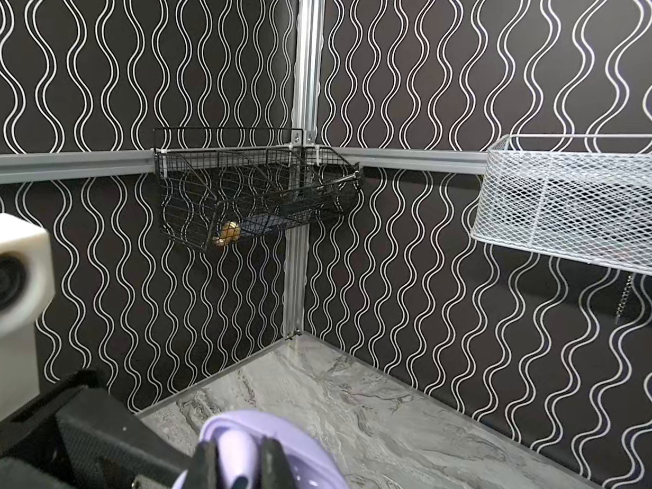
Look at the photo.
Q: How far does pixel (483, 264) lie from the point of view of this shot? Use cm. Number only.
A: 65.9
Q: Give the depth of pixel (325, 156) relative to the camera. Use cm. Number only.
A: 75.7
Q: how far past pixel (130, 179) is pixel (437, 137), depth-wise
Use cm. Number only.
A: 17.2
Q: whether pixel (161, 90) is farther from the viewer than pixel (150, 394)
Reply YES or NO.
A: NO.
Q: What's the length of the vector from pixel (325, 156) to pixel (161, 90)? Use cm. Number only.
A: 35.2
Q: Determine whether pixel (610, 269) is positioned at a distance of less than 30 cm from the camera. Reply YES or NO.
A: NO.
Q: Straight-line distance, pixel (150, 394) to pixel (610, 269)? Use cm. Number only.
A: 72.7
